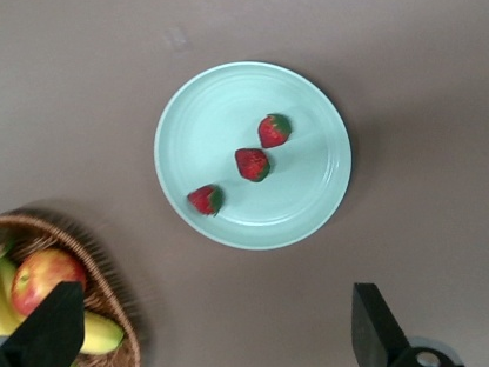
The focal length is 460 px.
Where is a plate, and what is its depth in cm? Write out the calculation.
Location: (203, 133)
Opposite edges: (154, 155), (349, 155)
Apparent span = 349 - 154 = 195 px
Physical span ≈ 19.7 cm
Depth = focal length × physical span / apparent span = 460 × 19.7 / 195 = 46.5 cm
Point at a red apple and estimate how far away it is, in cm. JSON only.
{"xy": [45, 278], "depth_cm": 48.1}
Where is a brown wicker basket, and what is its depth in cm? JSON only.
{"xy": [109, 298], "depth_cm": 51.3}
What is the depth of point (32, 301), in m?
0.478
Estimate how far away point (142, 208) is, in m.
0.518
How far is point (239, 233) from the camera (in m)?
0.489
